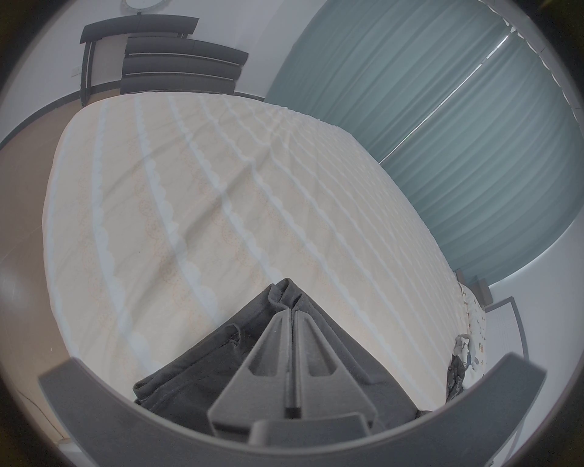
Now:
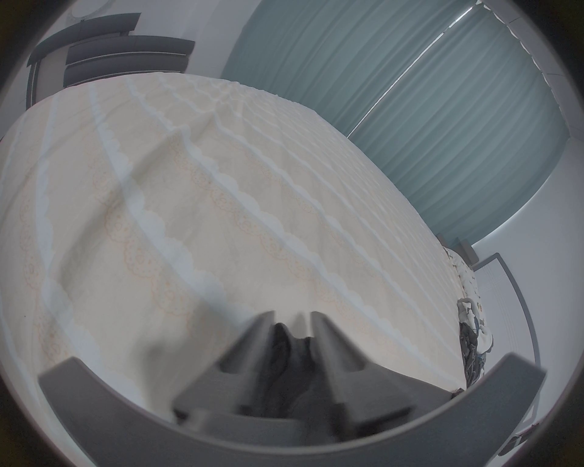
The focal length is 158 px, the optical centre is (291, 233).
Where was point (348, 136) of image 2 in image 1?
[380, 161]
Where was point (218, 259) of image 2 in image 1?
[268, 244]
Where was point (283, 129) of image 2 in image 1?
[319, 160]
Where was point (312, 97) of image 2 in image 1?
[352, 120]
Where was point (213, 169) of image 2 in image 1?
[269, 193]
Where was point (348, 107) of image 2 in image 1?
[385, 133]
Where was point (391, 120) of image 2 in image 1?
[424, 150]
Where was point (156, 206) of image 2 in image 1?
[239, 211]
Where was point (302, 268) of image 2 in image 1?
[312, 260]
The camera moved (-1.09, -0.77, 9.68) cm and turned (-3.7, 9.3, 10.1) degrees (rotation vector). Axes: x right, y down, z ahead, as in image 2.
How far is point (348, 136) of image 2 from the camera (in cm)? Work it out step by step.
Match in image 1: (380, 161)
Lens distortion: too large to triangulate
Depth: about 121.0 cm
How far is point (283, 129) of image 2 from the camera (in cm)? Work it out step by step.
Match in image 1: (319, 160)
Lens distortion: too large to triangulate
Depth: about 31.5 cm
